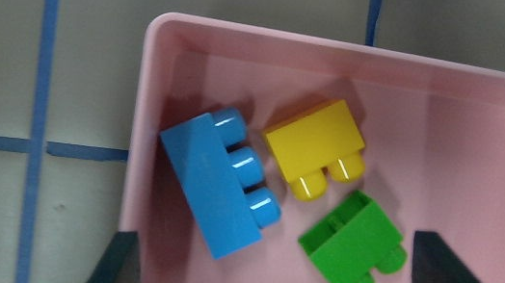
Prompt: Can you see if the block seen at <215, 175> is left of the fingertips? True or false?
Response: True.

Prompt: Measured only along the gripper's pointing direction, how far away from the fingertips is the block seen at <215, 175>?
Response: 14.5 centimeters.

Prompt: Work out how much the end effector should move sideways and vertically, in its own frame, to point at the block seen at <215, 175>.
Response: Left: 3.4 centimeters and down: 2.7 centimeters.

